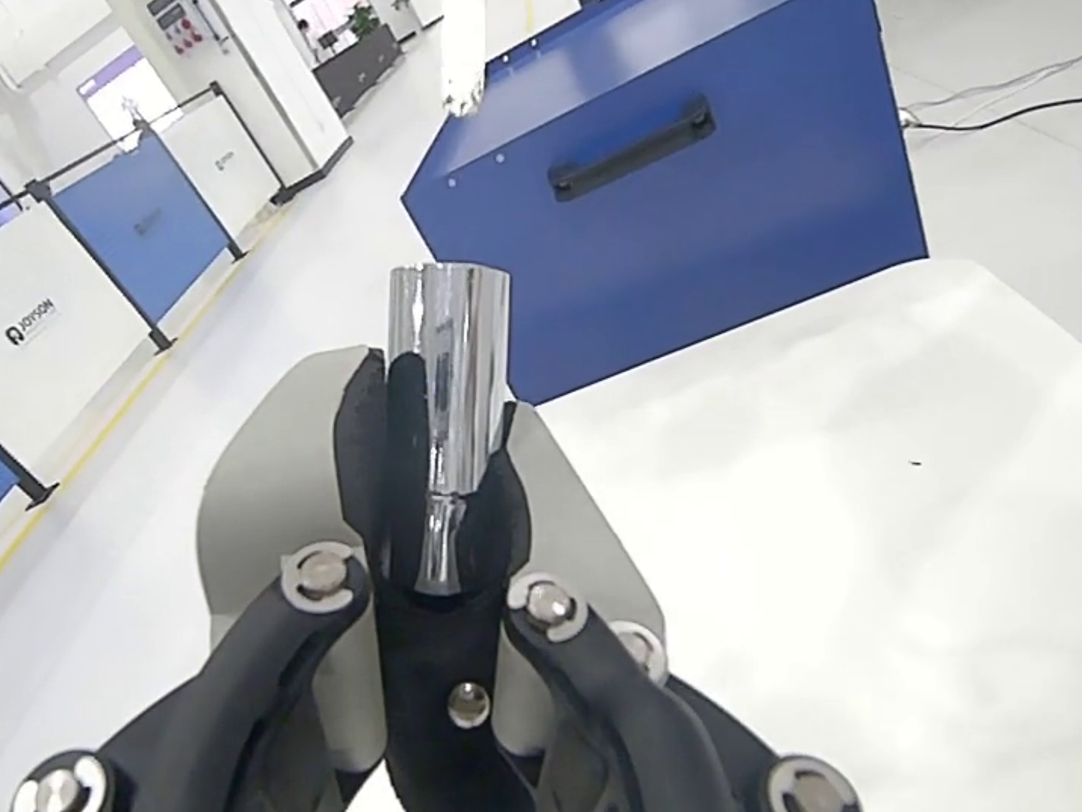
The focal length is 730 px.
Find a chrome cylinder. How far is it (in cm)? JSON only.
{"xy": [448, 396], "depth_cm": 10.6}
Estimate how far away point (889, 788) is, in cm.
30.0
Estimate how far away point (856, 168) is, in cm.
59.7
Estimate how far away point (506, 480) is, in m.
0.107
